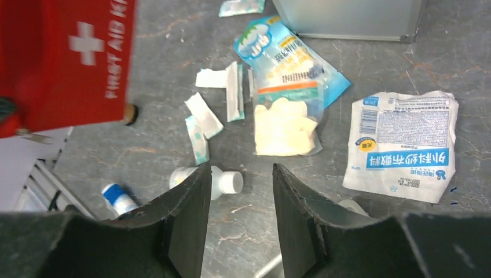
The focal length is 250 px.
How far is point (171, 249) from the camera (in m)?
0.06
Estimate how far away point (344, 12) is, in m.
0.28
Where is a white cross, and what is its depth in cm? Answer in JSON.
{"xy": [85, 44], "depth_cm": 22.2}
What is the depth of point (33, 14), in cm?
18.7
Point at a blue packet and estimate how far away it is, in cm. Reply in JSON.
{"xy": [284, 61], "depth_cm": 33.8}
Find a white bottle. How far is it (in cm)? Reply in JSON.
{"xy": [227, 182], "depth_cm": 32.0}
